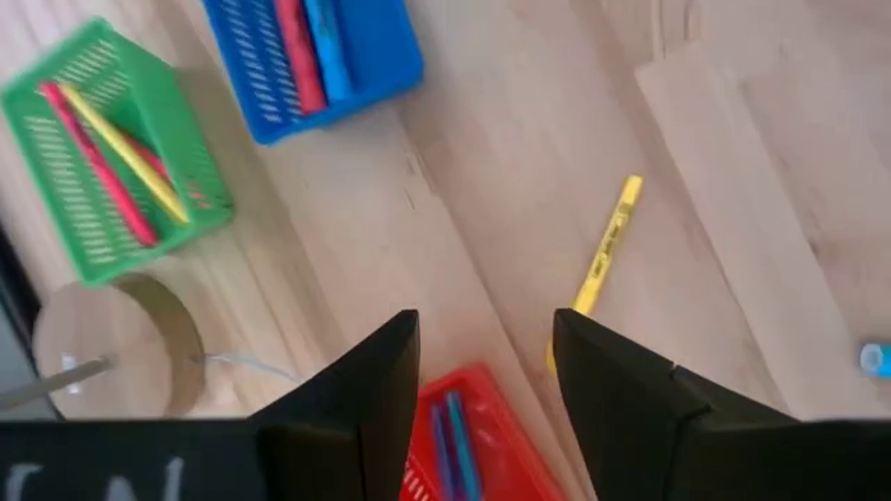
**Question:** If you stood in front of the camera looking at it, would the pink marker at (134,220) be on your right?
**Answer:** yes

**Question:** Suppose the pink marker at (134,220) is to be moved into the blue marker at (332,54)'s column of the photo. Is the needed shift toward the left?
**Answer:** no

**Question:** If the yellow marker at (159,188) tows the blue marker at (332,54) behind it, which way is the pair heading in the image, left or right?
**Answer:** left

